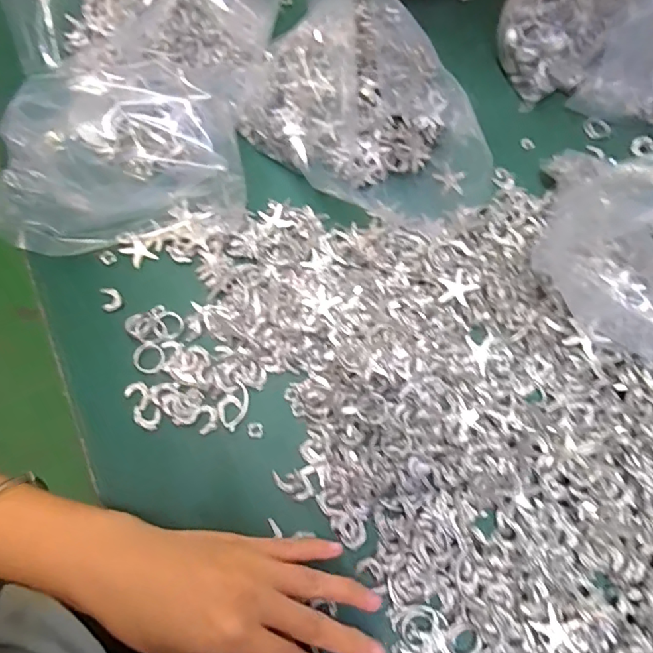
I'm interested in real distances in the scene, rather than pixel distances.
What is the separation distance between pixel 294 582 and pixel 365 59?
37.3 cm

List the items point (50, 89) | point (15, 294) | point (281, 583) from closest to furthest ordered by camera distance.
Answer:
point (281, 583) → point (50, 89) → point (15, 294)

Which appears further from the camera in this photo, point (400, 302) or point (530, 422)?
point (400, 302)

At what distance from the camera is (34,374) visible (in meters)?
1.216

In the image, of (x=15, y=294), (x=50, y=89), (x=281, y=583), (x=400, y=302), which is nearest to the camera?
(x=281, y=583)

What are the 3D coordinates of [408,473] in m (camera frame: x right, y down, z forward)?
(0.054, 0.098, 0.346)

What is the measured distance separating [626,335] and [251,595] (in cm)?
29.4

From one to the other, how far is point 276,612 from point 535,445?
0.636ft

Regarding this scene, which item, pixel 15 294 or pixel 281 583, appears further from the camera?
pixel 15 294

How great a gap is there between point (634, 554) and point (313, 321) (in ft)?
0.812

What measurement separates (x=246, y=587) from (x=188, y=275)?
0.229 metres

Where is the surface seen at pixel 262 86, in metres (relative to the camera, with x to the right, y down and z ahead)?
(-0.053, -0.199, 0.432)

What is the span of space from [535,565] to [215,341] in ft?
0.845

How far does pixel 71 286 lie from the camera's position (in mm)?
380

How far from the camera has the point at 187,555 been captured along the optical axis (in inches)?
10.92

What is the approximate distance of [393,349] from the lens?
365 mm

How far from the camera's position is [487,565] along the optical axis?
0.322 m

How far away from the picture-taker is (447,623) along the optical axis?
1.028 ft

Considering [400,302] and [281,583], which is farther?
[400,302]

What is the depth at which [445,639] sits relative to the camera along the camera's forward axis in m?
0.310

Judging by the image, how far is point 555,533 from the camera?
0.327 meters

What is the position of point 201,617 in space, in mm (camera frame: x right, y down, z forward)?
(-62, 143, 254)

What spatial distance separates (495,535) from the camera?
0.336 metres
